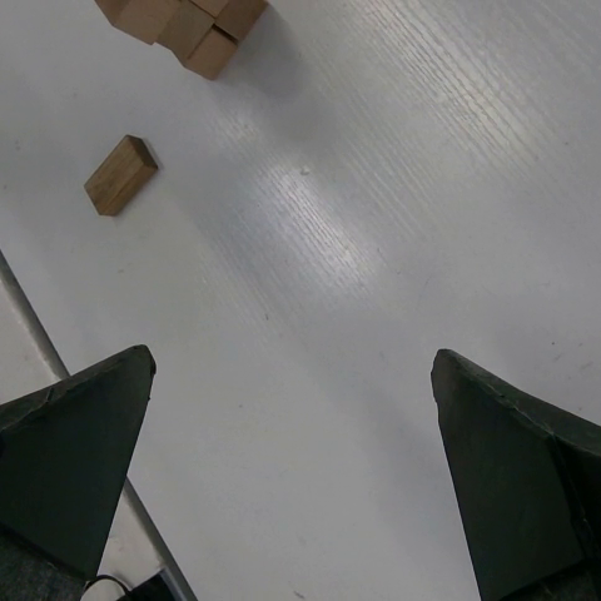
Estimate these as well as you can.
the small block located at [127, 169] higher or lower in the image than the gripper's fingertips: Higher
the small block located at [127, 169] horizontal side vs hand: Left
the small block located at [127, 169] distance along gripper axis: 22.0 cm
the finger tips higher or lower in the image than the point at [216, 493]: Higher
